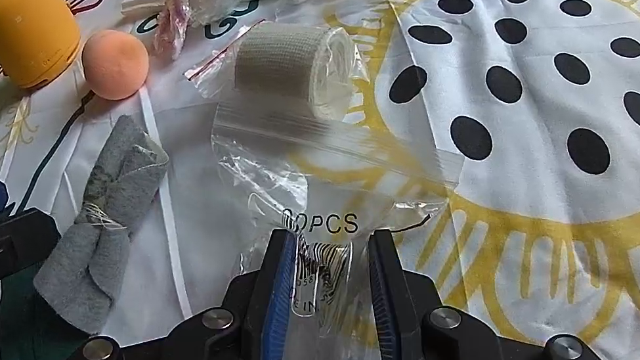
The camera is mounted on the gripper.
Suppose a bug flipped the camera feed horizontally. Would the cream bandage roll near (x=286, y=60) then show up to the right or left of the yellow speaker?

left

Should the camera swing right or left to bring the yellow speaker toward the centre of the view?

left

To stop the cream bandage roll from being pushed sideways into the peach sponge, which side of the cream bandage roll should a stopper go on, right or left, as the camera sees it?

left

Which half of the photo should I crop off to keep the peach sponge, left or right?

right

